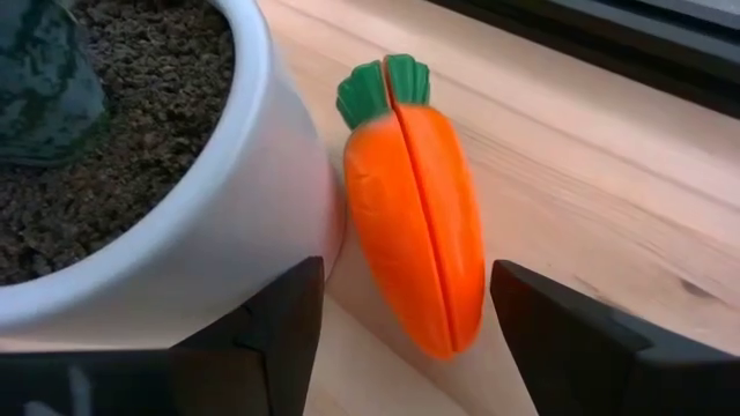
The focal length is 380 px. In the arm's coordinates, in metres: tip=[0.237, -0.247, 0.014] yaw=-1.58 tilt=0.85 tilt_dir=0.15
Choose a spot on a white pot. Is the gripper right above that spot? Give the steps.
White pot: at (248, 217)
Going straight down, the gripper lands at: (403, 276)
Error right in the image ≈ -0.024 m
Error up in the image ≈ -0.002 m
Image right, in the arm's axes = (cos(yaw), sin(yaw)) = (cos(-1.58), sin(-1.58)) = (-0.009, -1.000)
Image up, in the arm's axes = (-sin(yaw), cos(yaw)) = (1.000, -0.009)
Move = error right × image right + error up × image up = -0.024 × (-0.009, -1.000) + (-0.002) × (1.000, -0.009) = (-0.002, 0.024) m
Goal = tip + move = (0.237, -0.247) + (-0.002, 0.024) = (0.235, -0.223) m
Distance to move = √((-0.002)² + 0.024²) = 0.024 m
Lined up (within 0.02 m)? 0.024 ≥ 0.02, so no
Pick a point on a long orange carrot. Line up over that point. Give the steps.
Long orange carrot: at (407, 177)
Going straight down, the gripper lands at: (403, 276)
Error right in the image ≈ 0.005 m
Error up in the image ≈ 0.019 m
Image right, in the arm's axes = (cos(yaw), sin(yaw)) = (cos(-1.58), sin(-1.58)) = (-0.009, -1.000)
Image up, in the arm's axes = (-sin(yaw), cos(yaw)) = (1.000, -0.009)
Move = error right × image right + error up × image up = 0.005 × (-0.009, -1.000) + 0.019 × (1.000, -0.009) = (0.019, -0.005) m
Goal = tip + move = (0.237, -0.247) + (0.019, -0.005) = (0.256, -0.252) m
Distance to move = √(0.019² + (-0.005)²) = 0.01965 m
Lined up to begin with (within 0.02 m)? 0.01965 < 0.02, so yes
